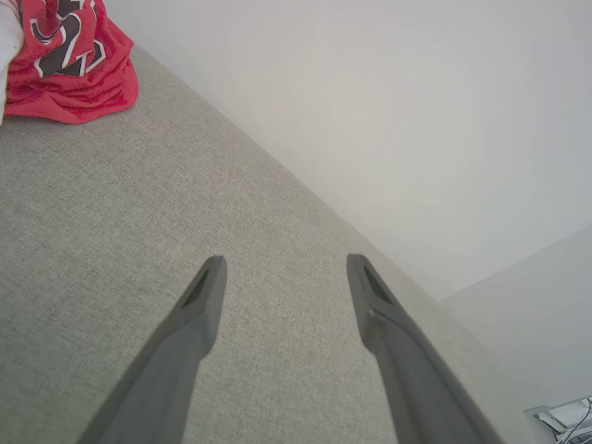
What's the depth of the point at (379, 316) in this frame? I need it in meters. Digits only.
0.074
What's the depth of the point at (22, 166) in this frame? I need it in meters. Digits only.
0.174
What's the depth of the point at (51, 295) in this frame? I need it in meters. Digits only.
0.150
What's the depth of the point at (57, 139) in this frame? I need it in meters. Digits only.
0.198
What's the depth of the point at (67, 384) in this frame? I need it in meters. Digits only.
0.137
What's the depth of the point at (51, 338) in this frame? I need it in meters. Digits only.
0.142
